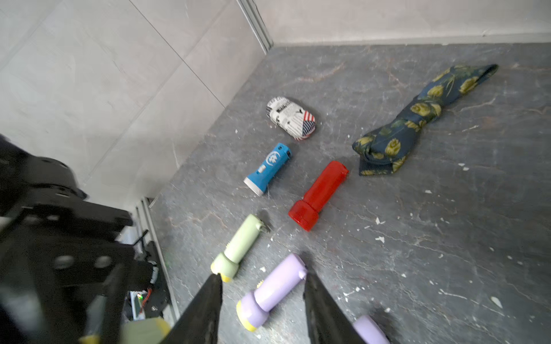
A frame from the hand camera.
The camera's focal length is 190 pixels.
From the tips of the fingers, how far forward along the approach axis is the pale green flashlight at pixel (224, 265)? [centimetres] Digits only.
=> 17.6
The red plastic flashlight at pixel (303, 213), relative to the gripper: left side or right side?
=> right
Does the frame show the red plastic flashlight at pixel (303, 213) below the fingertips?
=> No
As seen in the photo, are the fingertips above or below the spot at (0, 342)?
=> Above
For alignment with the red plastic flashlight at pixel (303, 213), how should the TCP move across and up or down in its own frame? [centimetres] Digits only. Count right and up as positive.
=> [5.8, -10.5]
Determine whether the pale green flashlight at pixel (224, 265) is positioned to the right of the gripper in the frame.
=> No
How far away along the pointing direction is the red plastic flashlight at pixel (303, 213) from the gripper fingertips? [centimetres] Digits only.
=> 18.7
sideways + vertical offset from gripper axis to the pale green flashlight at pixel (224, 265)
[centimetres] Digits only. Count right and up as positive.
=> [-7.5, -20.6]
